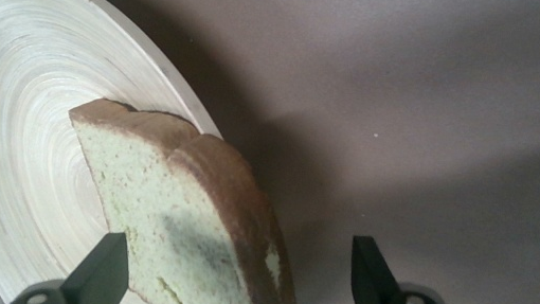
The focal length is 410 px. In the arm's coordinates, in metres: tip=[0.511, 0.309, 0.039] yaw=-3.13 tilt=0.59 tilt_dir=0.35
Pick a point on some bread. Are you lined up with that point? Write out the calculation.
Bread: pixel (208, 254)
Going straight down, the gripper lands at: (243, 249)
Error right in the image ~ -0.003 m
Error up in the image ~ 0.007 m
Image right, in the arm's axes = (cos(yaw), sin(yaw)) = (cos(-3.13), sin(-3.13)) = (-1.000, -0.012)
Image up, in the arm's axes = (-sin(yaw), cos(yaw)) = (0.012, -1.000)
Move = error right * image right + error up * image up = -0.003 * (-1.000, -0.012) + 0.007 * (0.012, -1.000) = (0.003, -0.007) m
Goal = tip + move = (0.511, 0.309) + (0.003, -0.007) = (0.514, 0.302) m
Distance to move = sqrt(0.003**2 + (-0.007)**2) = 0.008 m
Lined up (within 0.02 m)? 0.008 < 0.02, so yes
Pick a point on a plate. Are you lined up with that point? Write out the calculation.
Plate: pixel (29, 46)
Going straight down, the gripper lands at: (243, 249)
Error right in the image ~ -0.166 m
Error up in the image ~ 0.066 m
Image right, in the arm's axes = (cos(yaw), sin(yaw)) = (cos(-3.13), sin(-3.13)) = (-1.000, -0.012)
Image up, in the arm's axes = (-sin(yaw), cos(yaw)) = (0.012, -1.000)
Move = error right * image right + error up * image up = -0.166 * (-1.000, -0.012) + 0.066 * (0.012, -1.000) = (0.167, -0.064) m
Goal = tip + move = (0.511, 0.309) + (0.167, -0.064) = (0.678, 0.245) m
Distance to move = sqrt(0.167**2 + (-0.064)**2) = 0.179 m
Lined up (within 0.02 m)? 0.179 >= 0.02, so no
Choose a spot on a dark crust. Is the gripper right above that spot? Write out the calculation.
Dark crust: pixel (205, 156)
Going straight down, the gripper lands at: (243, 249)
Error right in the image ~ -0.005 m
Error up in the image ~ 0.044 m
Image right, in the arm's axes = (cos(yaw), sin(yaw)) = (cos(-3.13), sin(-3.13)) = (-1.000, -0.012)
Image up, in the arm's axes = (-sin(yaw), cos(yaw)) = (0.012, -1.000)
Move = error right * image right + error up * image up = -0.005 * (-1.000, -0.012) + 0.044 * (0.012, -1.000) = (0.006, -0.044) m
Goal = tip + move = (0.511, 0.309) + (0.006, -0.044) = (0.517, 0.265) m
Distance to move = sqrt(0.006**2 + (-0.044)**2) = 0.044 m
Lined up (within 0.02 m)? 0.044 >= 0.02, so no
